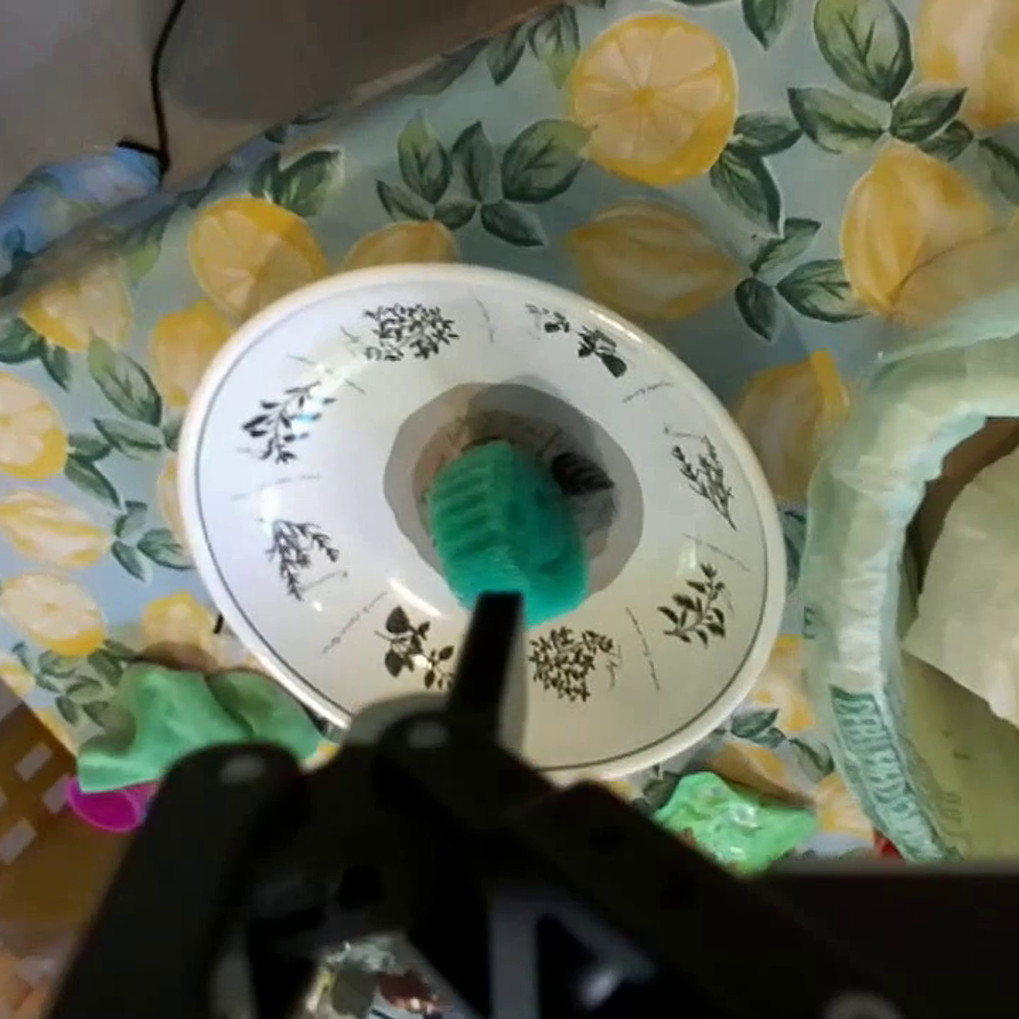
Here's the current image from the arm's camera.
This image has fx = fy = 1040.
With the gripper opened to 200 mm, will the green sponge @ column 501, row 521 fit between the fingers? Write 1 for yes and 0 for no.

1

